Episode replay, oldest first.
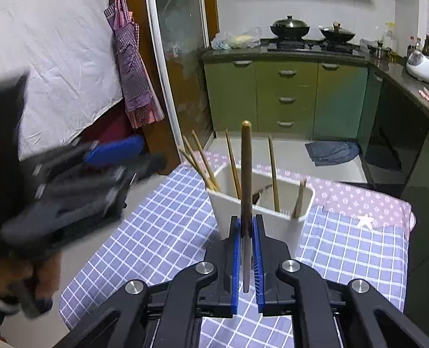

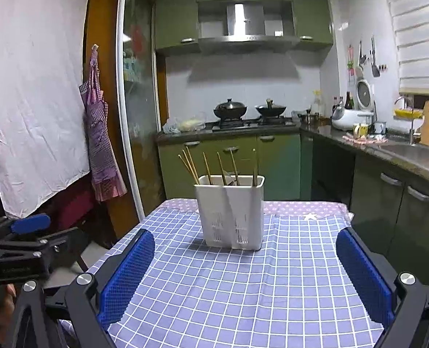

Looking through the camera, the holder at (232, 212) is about 46 cm away.
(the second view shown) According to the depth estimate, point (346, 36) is 157 cm from the camera.
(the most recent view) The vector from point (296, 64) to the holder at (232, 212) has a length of 230 cm.
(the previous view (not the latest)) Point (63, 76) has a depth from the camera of 82 cm.
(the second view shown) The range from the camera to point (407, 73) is 101 cm.
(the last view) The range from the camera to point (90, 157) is 135 cm.
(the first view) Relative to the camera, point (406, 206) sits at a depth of 38 cm.
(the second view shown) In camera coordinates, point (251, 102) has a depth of 231 cm.
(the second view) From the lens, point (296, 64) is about 216 cm away.
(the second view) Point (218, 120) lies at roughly 237 cm from the camera.
